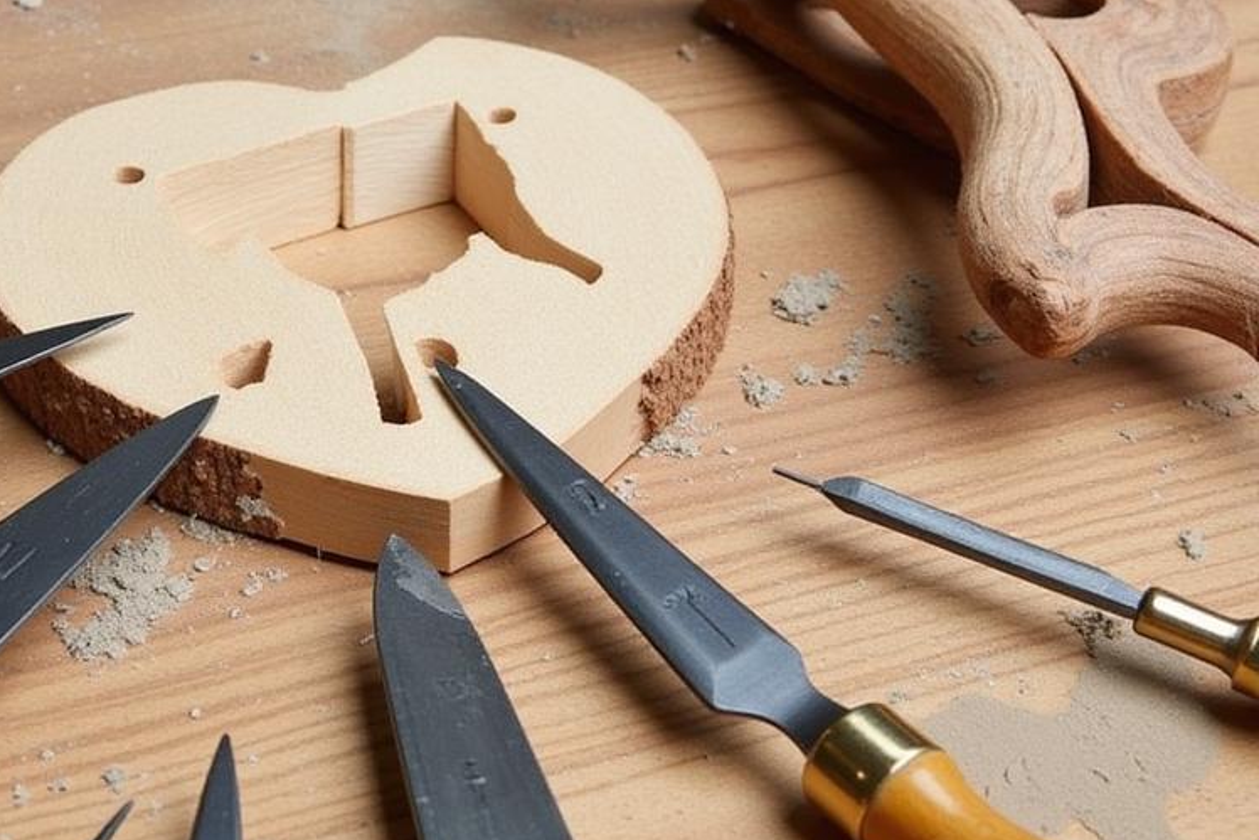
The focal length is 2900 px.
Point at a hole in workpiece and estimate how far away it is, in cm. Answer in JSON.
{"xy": [374, 216], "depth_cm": 60.5}
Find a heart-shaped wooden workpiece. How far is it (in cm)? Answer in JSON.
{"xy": [366, 285], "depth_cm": 58.9}
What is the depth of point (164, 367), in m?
0.539
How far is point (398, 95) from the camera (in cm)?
59.6
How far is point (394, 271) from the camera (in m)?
0.592
